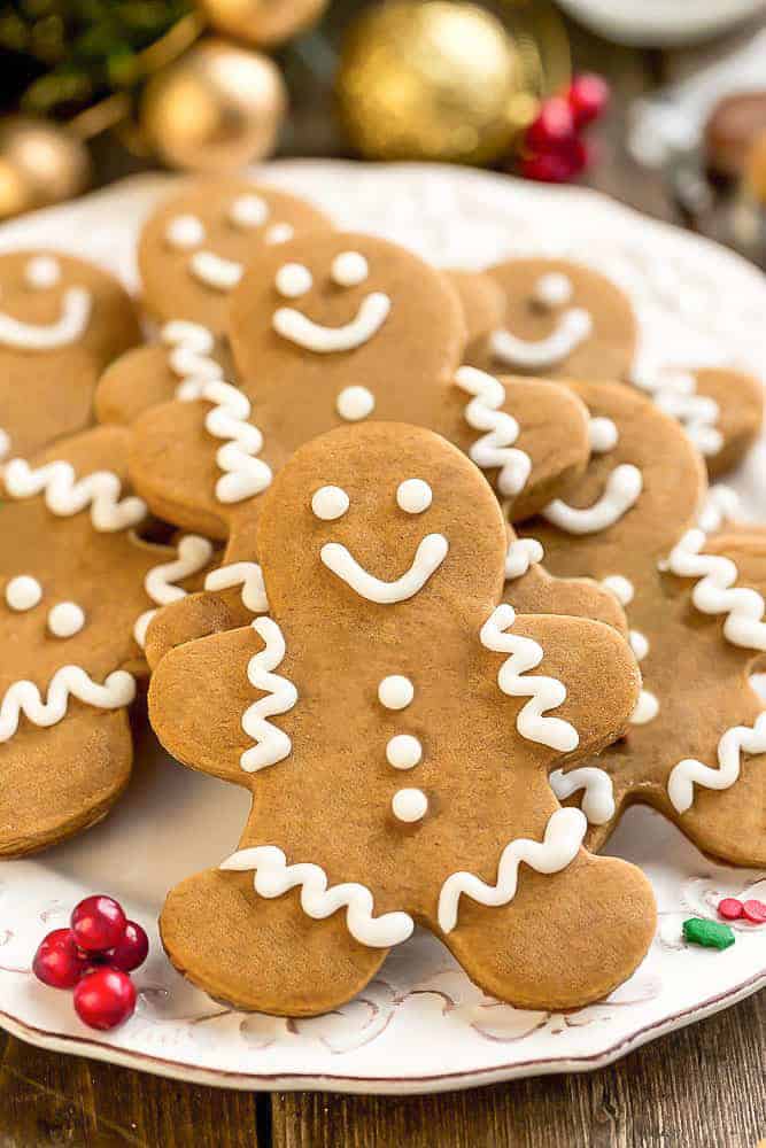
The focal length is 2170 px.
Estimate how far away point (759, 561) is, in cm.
39.9
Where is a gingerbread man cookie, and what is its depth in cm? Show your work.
Position in the image: (397, 749)
Endpoints: (356, 427), (489, 992)
Apparent span = √((489 - 356)² + (992 - 427)²) = 580 px
True span ≈ 9.7 cm
Distance = focal length × true span / apparent span = 2170 × 9.7 / 580 = 36.3 cm
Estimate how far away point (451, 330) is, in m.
0.408
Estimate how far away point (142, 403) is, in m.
0.418
